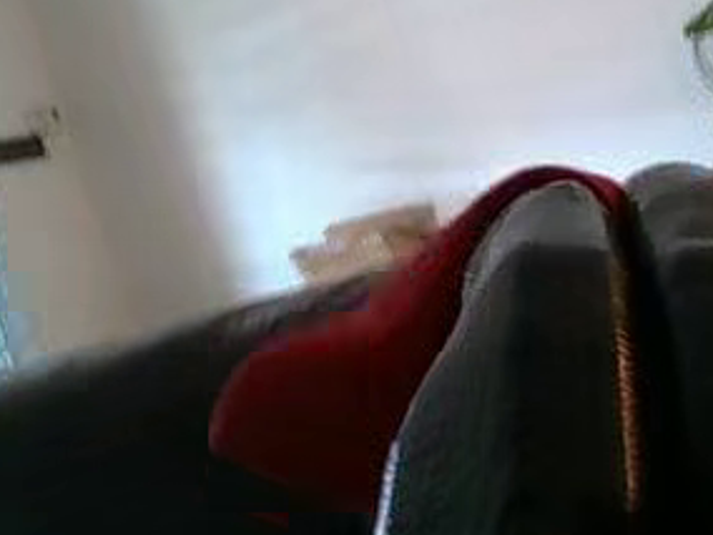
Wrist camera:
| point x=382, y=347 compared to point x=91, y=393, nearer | Point x=382, y=347 |
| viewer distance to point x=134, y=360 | 87.6 cm |
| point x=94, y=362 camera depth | 89.8 cm |
